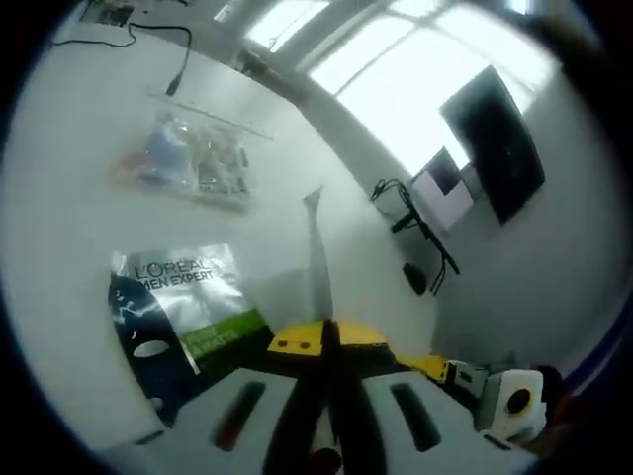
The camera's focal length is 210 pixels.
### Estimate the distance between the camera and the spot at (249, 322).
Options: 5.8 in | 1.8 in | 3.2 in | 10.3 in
5.8 in

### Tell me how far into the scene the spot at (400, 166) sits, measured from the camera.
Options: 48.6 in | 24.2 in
48.6 in

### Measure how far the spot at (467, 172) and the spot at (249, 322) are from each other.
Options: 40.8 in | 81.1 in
40.8 in

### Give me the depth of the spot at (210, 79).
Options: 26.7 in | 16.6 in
16.6 in

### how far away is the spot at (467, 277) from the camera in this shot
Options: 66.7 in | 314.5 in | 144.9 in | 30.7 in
30.7 in

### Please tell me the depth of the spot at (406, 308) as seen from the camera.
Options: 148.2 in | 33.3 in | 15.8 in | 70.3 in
15.8 in

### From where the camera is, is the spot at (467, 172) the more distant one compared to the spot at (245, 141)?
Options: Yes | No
Yes

